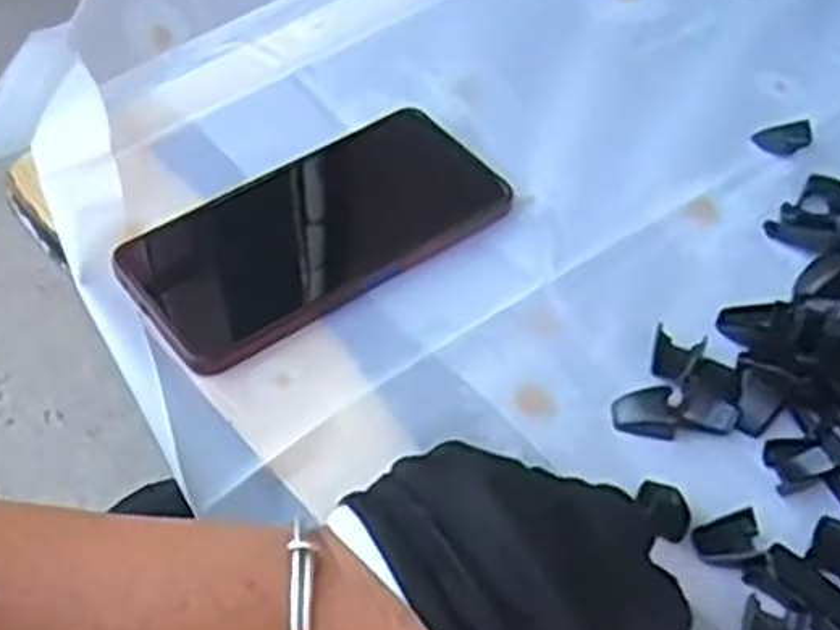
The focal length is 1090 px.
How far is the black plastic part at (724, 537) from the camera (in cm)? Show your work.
Edge pixels: (694, 550), (758, 526)
Real size across the line of sight ~ 2.4 cm
Size in the image = sqrt((758 - 694)**2 + (550 - 526)**2) = 68 px
Distance = focal length * real size / size in the image = 1090 * 2.4 / 68 = 38.5 cm
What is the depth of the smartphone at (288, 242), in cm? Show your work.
Edge pixels: (150, 319), (476, 155)
Real size across the line of sight ~ 16.0 cm
Size in the image = sqrt((476 - 150)**2 + (319 - 155)**2) = 365 px
Distance = focal length * real size / size in the image = 1090 * 16.0 / 365 = 47.8 cm
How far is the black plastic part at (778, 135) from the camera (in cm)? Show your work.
Edge pixels: (750, 141), (811, 127)
Real size across the line of sight ~ 2.9 cm
Size in the image = sqrt((811 - 750)**2 + (141 - 127)**2) = 63 px
Distance = focal length * real size / size in the image = 1090 * 2.9 / 63 = 50.2 cm
